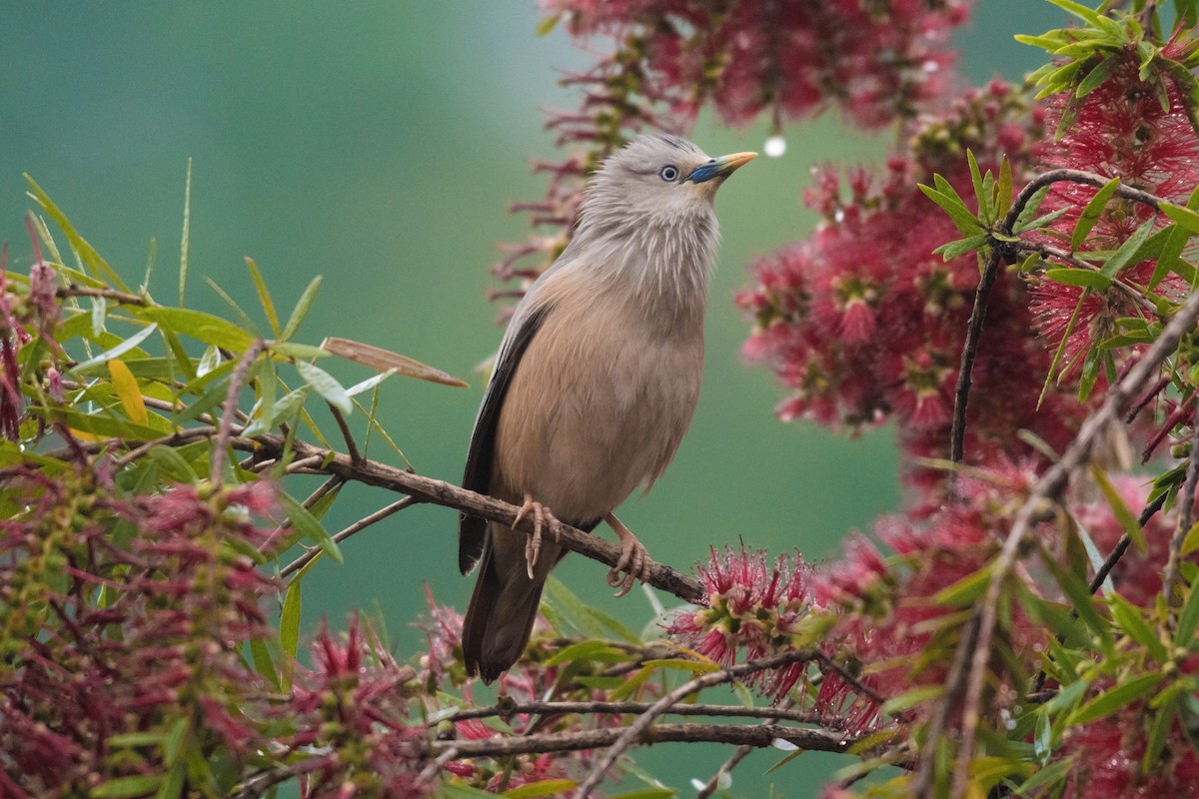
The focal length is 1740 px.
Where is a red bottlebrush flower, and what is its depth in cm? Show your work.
Location: (906, 301)
Edge pixels: (910, 480), (921, 118)
Span in pixels = sqrt((921 - 910)^2 + (480 - 118)^2) = 362 px
Physical span ≈ 13.3 cm
Depth = focal length * physical span / span in pixels = 1740 * 13.3 / 362 = 63.9 cm
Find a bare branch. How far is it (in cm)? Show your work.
Location: (464, 503)
Edge pixels: (234, 438), (705, 593)
Span in pixels = sqrt((705 - 234)^2 + (593 - 438)^2) = 496 px
Physical span ≈ 14.5 cm
Depth = focal length * physical span / span in pixels = 1740 * 14.5 / 496 = 50.9 cm
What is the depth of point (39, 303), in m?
0.408
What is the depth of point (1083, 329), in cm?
46.2
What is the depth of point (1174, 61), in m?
0.460
